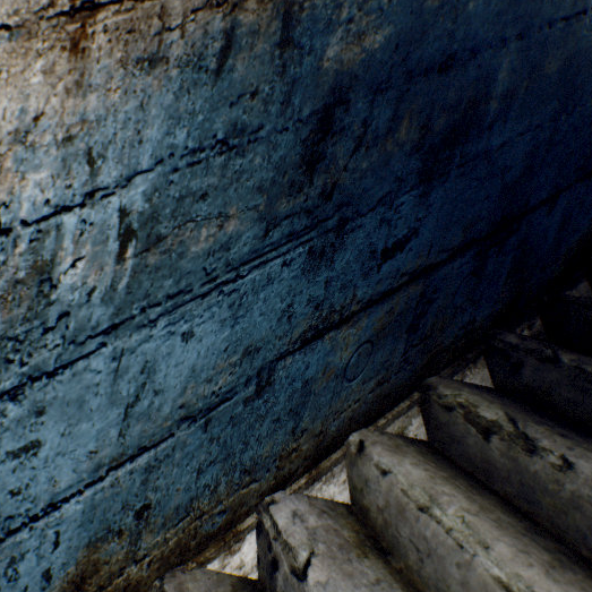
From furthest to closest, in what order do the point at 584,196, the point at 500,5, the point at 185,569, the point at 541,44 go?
the point at 584,196 > the point at 541,44 > the point at 500,5 > the point at 185,569

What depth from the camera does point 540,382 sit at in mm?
1153

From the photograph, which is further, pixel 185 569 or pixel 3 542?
pixel 185 569

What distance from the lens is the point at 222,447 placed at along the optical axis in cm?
90

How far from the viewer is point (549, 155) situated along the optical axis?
127 cm

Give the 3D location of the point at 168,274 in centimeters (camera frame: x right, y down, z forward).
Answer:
(-27, -5, 74)

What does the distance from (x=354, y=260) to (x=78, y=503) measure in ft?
2.77

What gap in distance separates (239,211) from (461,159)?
700 mm

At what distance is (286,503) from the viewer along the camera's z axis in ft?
3.24

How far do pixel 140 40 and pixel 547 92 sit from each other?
1.23 meters

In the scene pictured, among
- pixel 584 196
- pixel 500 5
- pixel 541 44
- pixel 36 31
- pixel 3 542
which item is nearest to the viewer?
pixel 36 31

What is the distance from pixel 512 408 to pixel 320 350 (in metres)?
0.59

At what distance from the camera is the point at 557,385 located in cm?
112

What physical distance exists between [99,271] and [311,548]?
78 centimetres

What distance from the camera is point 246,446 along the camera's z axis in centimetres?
94

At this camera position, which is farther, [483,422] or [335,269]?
[483,422]

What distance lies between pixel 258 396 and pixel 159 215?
0.50 metres

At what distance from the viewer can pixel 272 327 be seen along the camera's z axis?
35.1 inches

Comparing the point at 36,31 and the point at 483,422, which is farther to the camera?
the point at 483,422

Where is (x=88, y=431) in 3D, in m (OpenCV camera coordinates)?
(-0.43, 0.28, 0.73)

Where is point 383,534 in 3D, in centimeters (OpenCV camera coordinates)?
(22, 60, 95)

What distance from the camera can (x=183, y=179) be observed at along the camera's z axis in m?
0.71

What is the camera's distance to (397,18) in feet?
2.83
